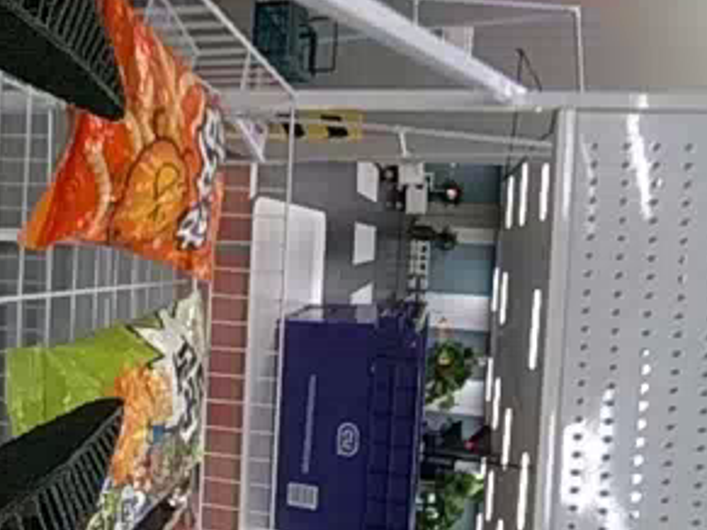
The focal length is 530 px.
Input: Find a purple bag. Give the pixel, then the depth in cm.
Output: no purple bag visible
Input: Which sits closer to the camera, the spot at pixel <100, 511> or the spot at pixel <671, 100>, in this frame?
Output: spot at pixel <100, 511>
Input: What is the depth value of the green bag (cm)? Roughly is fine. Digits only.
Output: 29
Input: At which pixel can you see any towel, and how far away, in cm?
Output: not in this picture
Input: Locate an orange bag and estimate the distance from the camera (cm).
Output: <149, 161>, 33 cm
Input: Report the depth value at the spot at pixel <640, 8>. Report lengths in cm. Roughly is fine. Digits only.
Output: 197
